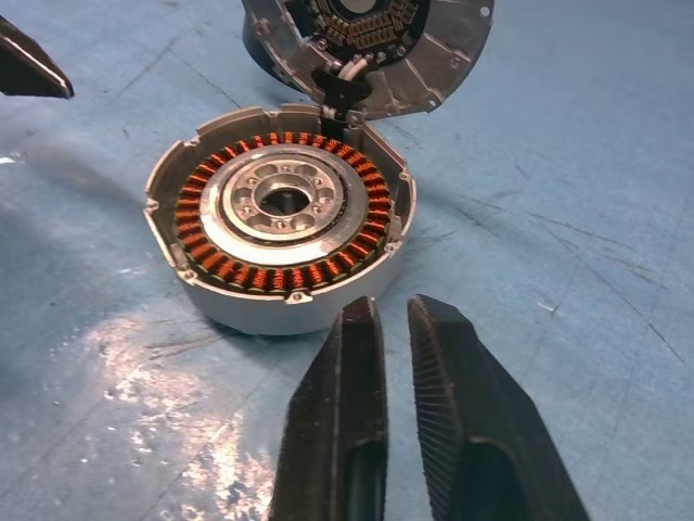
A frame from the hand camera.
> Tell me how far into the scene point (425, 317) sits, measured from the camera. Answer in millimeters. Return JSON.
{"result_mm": 85}
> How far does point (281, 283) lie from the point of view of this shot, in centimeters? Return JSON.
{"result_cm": 13.1}
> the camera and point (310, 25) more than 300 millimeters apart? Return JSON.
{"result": false}
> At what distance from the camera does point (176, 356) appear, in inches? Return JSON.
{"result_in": 5.5}
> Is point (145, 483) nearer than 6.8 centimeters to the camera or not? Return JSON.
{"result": false}
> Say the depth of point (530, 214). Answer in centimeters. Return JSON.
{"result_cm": 18.1}
